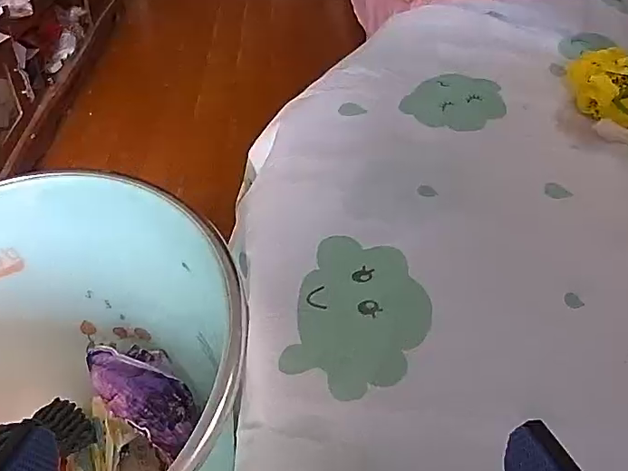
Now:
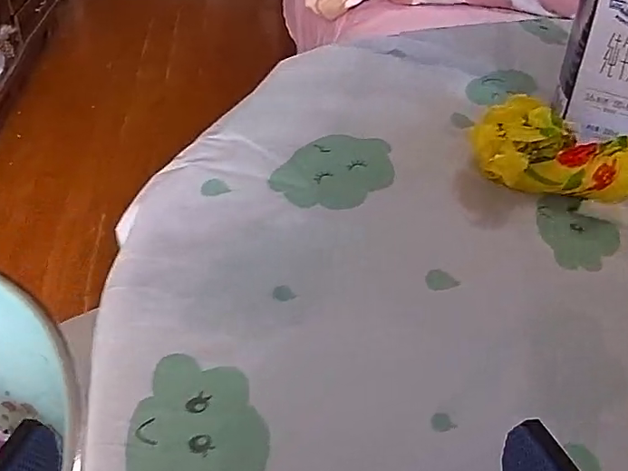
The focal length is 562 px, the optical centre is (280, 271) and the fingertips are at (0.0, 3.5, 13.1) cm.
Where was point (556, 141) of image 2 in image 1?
out of view
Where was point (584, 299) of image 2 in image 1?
out of view
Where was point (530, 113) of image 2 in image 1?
[618, 60]
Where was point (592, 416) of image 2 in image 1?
out of view
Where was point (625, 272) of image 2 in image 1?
out of view
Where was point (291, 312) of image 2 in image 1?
[435, 206]
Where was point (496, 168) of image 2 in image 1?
[593, 94]
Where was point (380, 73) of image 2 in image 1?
[482, 29]
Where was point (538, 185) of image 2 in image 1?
out of view
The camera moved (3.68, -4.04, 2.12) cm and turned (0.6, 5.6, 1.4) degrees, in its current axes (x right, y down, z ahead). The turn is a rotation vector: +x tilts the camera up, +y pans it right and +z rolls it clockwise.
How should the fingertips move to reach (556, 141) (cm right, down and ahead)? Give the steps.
Match in image 1: out of view, so can't triangulate
Depth by eye: about 24.5 cm
Right of the camera: about 13.4 cm
Down from the camera: about -6.3 cm
From the fingertips = (right, down, depth) - fingertips = (13.4, -6.3, 24.5) - (0.0, 3.5, 13.1) = (13.4, -9.8, 11.4) cm
Between the fingers? no
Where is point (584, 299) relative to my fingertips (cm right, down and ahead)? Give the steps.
Match in image 1: out of view, so can't triangulate
Depth by eye: about 21.5 cm
Right of the camera: about 13.0 cm
Down from the camera: about 1.2 cm
From the fingertips = (right, down, depth) - fingertips = (13.0, 1.2, 21.5) - (0.0, 3.5, 13.1) = (13.0, -2.3, 8.4) cm
Between the fingers? no
